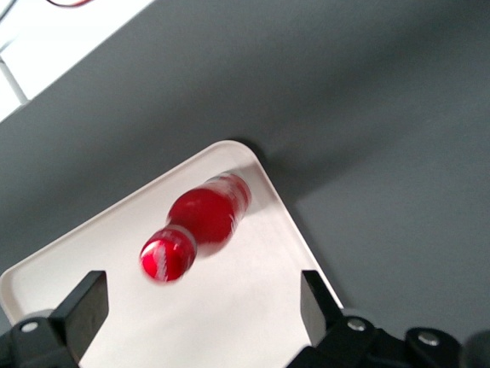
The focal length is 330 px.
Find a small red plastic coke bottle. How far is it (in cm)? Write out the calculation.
Position in the image: (204, 216)
Edge pixels: (173, 205), (217, 249)
Apparent size = √((217 - 173)² + (249 - 205)²) = 62 px
Physical size ≈ 4.4 cm
Depth = focal length × physical size / apparent size = 330 × 4.4 / 62 = 23.4 cm
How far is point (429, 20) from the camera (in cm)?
31.3
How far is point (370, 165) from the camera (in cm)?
33.4
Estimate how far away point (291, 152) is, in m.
0.346
